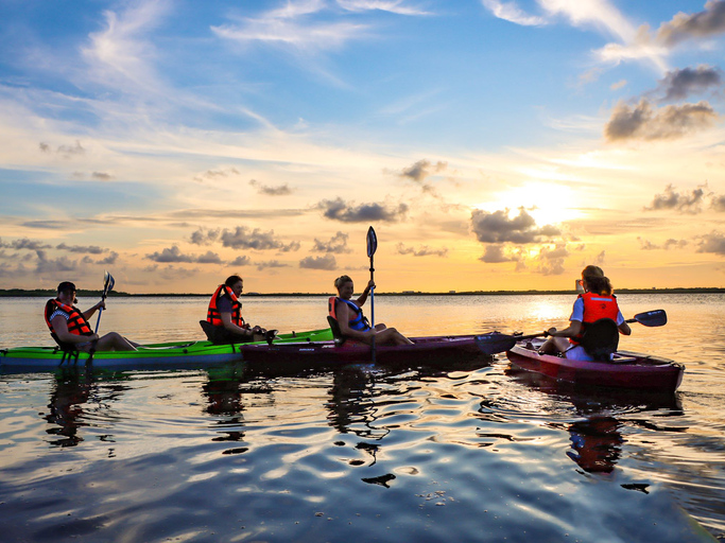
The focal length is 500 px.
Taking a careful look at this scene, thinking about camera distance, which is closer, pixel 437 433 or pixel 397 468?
pixel 397 468

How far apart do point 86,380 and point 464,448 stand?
8.10 metres

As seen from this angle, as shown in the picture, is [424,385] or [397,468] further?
[424,385]

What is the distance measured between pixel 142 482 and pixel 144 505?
523mm

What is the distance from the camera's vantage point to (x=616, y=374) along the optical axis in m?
7.98

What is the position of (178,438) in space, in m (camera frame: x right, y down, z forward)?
(-2.02, 1.84, 5.49)

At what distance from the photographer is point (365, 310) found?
46.8 metres

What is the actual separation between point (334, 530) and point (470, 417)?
11.6ft

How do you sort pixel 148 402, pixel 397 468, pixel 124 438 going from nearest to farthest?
pixel 397 468 < pixel 124 438 < pixel 148 402

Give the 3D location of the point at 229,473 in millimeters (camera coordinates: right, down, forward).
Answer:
(-1152, 1757, 4337)

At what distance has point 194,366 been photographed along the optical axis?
11220 mm

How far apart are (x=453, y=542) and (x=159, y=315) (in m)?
36.1

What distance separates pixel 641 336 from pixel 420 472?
1574 centimetres

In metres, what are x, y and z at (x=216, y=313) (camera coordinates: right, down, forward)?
(-3.62, 1.04, 12.34)

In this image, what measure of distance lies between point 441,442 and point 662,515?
86.0 inches

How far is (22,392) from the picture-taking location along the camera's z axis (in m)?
8.49

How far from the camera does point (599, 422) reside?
613 centimetres

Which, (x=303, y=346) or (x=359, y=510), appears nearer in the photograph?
(x=359, y=510)

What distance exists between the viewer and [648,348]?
13882 mm

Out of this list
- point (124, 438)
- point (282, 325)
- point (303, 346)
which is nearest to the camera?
point (124, 438)

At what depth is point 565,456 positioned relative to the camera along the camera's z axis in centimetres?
477

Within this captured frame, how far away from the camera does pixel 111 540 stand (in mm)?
3146

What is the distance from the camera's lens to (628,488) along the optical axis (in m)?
3.98
